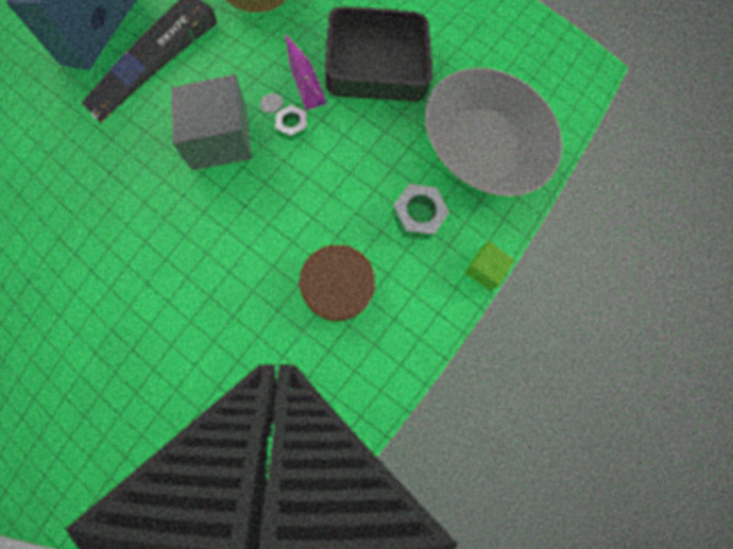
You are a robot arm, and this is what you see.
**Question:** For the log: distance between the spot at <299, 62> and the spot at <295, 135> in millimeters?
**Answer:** 63

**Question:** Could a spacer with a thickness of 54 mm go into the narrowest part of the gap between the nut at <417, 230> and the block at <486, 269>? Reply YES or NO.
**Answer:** NO

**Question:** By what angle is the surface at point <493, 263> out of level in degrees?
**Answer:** 0

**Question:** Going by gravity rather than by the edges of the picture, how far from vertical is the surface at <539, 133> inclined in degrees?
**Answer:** 44

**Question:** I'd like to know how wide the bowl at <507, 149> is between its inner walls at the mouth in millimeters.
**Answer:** 120

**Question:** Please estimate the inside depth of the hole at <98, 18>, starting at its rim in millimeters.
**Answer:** 16

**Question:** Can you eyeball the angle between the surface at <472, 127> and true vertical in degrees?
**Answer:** 90

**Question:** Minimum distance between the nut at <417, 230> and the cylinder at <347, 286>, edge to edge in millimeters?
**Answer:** 38

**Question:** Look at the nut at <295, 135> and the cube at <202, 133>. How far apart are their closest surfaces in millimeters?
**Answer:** 24

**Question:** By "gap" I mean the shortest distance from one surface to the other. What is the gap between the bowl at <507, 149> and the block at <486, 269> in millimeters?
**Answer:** 38

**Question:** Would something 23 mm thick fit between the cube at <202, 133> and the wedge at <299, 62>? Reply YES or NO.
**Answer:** YES

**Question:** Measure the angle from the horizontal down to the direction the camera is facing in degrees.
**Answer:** 78

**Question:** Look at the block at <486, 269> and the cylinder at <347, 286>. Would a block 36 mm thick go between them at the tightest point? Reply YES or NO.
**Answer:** YES

